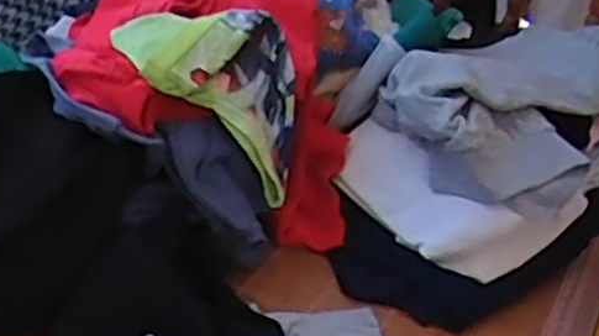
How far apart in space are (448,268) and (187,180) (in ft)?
0.92

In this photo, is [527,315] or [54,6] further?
[54,6]

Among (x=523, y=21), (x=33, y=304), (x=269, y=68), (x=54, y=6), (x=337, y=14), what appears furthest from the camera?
(x=523, y=21)

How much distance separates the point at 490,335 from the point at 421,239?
0.12 metres

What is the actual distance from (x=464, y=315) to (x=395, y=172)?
169 millimetres

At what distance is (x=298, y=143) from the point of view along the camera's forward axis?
0.85 meters

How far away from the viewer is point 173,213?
76.5 cm

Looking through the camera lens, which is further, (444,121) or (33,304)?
(444,121)

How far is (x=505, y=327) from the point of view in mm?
796

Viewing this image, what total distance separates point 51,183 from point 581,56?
62.8cm

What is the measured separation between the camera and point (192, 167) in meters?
0.77

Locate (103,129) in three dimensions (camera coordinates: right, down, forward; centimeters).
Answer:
(-18.5, -3.7, 74.8)

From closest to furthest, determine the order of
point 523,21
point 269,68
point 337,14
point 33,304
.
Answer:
point 33,304 → point 269,68 → point 337,14 → point 523,21

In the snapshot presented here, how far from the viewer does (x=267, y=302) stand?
0.81 meters

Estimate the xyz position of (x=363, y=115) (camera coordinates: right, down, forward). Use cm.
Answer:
(7.8, -6.4, 95.9)

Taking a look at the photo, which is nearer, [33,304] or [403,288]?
[33,304]

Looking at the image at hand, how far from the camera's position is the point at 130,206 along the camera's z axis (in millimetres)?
746

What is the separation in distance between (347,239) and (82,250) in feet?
0.96

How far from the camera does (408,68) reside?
32.71 inches

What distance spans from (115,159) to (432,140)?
1.046ft

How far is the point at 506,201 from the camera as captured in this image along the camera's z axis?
2.621 feet

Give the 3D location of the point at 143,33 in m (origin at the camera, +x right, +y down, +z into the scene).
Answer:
(-0.151, -0.130, 0.767)

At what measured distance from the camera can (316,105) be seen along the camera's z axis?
0.88m
